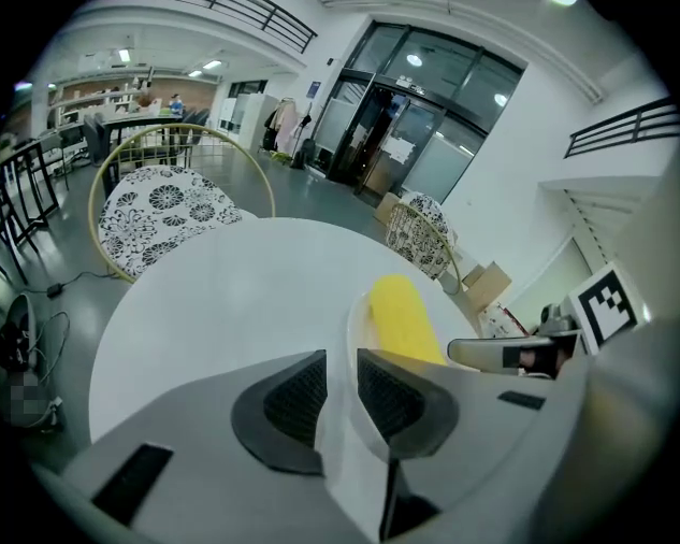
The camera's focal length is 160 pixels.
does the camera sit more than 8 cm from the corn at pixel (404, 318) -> Yes.
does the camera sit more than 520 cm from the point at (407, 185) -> No.
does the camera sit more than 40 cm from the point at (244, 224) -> No.
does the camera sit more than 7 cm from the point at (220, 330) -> Yes.
